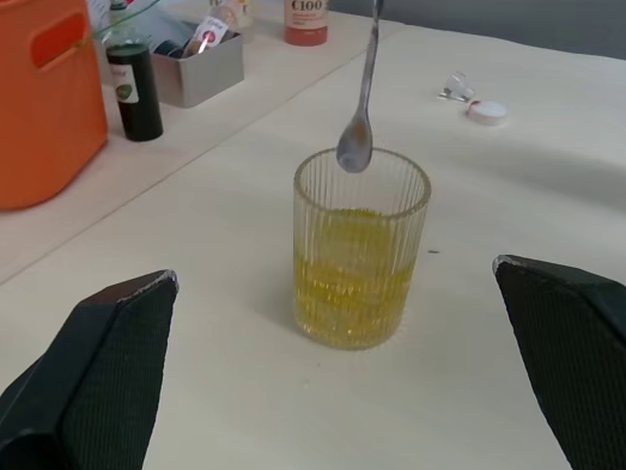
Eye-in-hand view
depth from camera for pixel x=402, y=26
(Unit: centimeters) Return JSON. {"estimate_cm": 73.3}
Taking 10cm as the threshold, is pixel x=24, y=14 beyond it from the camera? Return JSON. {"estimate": true}
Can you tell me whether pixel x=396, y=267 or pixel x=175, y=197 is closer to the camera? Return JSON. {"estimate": "pixel x=396, y=267"}
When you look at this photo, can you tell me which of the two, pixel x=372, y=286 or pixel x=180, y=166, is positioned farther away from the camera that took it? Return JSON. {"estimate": "pixel x=180, y=166"}
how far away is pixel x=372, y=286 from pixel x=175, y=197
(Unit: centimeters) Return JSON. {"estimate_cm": 20.4}
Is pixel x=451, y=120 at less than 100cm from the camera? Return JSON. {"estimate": true}
